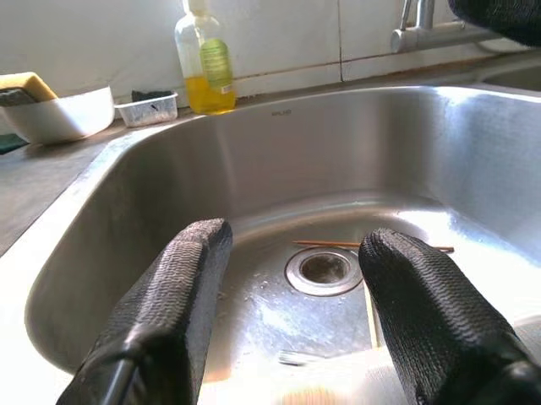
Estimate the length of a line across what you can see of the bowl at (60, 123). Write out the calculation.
Physical span: about 5.2 cm
Edges: (55, 99), (64, 142)
Span in the image = sqrt((64 - 55)^2 + (142 - 99)^2) = 44 px
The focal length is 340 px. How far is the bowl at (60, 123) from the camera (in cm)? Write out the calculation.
Distance from the camera = focal length * physical span / span in the image = 340 * 5.2 / 44 = 40.2 cm
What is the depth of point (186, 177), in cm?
45.9
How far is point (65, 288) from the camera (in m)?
0.19
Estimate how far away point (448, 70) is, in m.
0.53
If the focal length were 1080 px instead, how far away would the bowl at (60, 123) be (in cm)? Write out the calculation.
Distance from the camera = focal length * physical span / span in the image = 1080 * 5.2 / 44 = 127.6 cm
